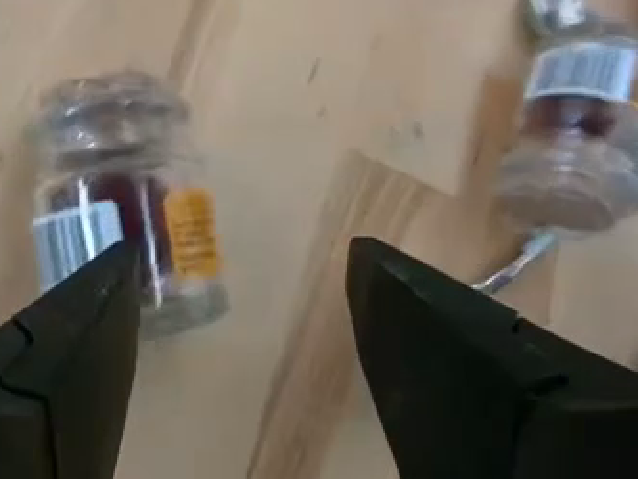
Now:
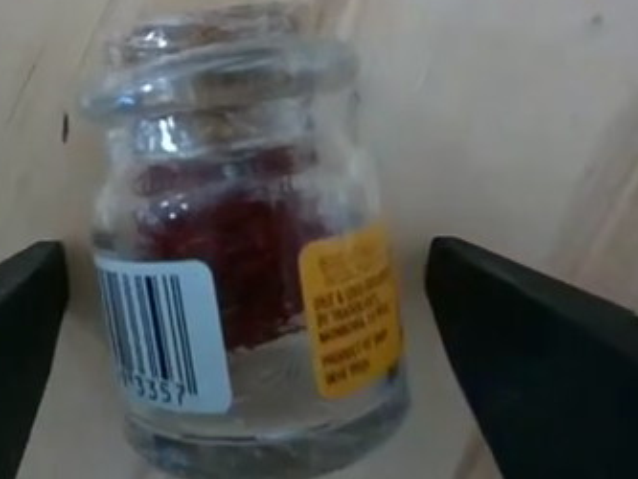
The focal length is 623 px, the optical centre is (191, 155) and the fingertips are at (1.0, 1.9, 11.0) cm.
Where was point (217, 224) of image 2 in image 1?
[116, 184]
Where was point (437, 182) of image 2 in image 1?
[239, 203]
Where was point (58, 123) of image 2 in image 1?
out of view
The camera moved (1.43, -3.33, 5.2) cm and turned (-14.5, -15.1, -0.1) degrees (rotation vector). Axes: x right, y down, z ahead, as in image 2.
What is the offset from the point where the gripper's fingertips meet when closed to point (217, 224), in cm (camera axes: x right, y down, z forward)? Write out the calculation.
Same point in image 1: (116, 184)
Lens distortion: small
Without the rotation = (116, 184) rotated by (14.5, 15.1, 0.1) degrees = (282, 23)
Disparity in y = 23 - 224 = -201 px
Pixels from centre = 23 - 155 = -132 px
Depth = (focal length · move down - pixels from centre · move ahead) / disparity = (623 · (-3.33) - (-132) · 5.2) / (-201) = (-2074.59 - (-686.4)) / (-201) = -1388.19 / (-201) = 6.9 cm
Right of the camera = (x - centre x) · depth / focal length = (217 - 191) · 6.9 / 623 = 0.3 cm
Down from the camera = (y - centre y) · depth / focal length = (224 - 155) · 6.9 / 623 = 0.8 cm
From the fingertips = (right, down, depth) - fingertips = (0.3, 0.8, 6.9) - (1.0, 1.9, 11.0) = (-0.7, -1.1, -4.1) cm
Between the fingers? no
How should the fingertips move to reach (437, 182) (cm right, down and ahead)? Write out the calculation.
Same point in image 1: (239, 203)
Lens distortion: small
Without the rotation = (239, 203) rotated by (14.5, 15.1, 0.1) degrees = (414, 42)
Disparity in y = 42 - 182 = -140 px
Pixels from centre = 42 - 155 = -113 px
Depth = (focal length · move down - pixels from centre · move ahead) / disparity = (623 · (-3.33) - (-113) · 5.2) / (-140) = (-2074.59 - (-587.6)) / (-140) = -1486.99 / (-140) = 10.6 cm
Right of the camera = (x - centre x) · depth / focal length = (437 - 191) · 10.6 / 623 = 4.2 cm
Down from the camera = (y - centre y) · depth / focal length = (182 - 155) · 10.6 / 623 = 0.5 cm
From the fingertips = (right, down, depth) - fingertips = (4.2, 0.5, 10.6) - (1.0, 1.9, 11.0) = (3.2, -1.4, -0.4) cm
Between the fingers? maybe
